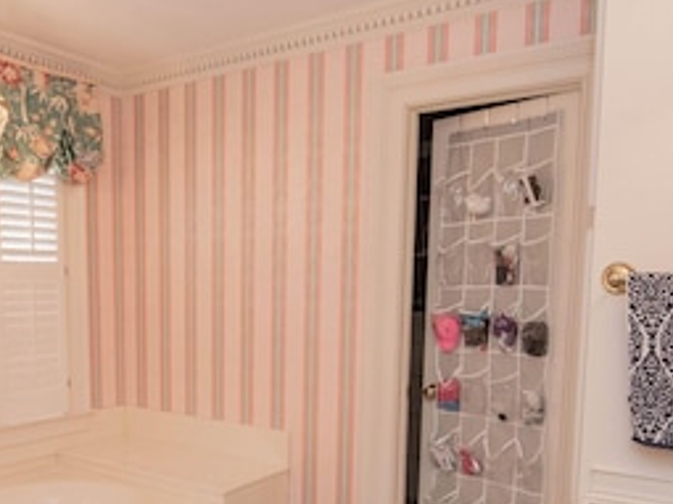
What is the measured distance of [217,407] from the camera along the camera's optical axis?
3.17m

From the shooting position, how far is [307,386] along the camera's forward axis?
2953 millimetres

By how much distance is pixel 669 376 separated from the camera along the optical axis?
1590 millimetres

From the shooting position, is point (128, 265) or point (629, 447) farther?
point (128, 265)

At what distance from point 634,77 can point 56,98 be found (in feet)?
7.98

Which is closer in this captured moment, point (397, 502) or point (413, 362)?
point (397, 502)

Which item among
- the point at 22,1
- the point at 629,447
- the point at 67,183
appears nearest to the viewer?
the point at 629,447

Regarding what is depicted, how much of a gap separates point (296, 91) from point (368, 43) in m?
0.35

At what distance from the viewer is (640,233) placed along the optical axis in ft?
5.63

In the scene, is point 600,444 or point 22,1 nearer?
point 600,444

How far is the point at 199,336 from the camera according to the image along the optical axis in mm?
3227

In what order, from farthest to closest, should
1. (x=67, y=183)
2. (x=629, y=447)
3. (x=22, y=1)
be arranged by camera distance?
(x=67, y=183), (x=22, y=1), (x=629, y=447)

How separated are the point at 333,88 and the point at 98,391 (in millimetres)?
1888

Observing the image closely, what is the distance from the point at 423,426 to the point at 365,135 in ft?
4.24

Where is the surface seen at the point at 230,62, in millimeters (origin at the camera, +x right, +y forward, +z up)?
(-511, 3200, 835)

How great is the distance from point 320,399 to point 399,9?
1582 millimetres

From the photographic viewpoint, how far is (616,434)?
5.56 ft

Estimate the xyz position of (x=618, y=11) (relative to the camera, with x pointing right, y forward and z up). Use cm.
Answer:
(62, 179, 52)

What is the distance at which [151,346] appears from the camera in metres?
3.37

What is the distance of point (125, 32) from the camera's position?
9.76 feet

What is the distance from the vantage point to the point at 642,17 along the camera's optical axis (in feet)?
5.78

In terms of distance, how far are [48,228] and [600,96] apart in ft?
7.86

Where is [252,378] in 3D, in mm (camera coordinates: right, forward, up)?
(-412, 3091, -608)
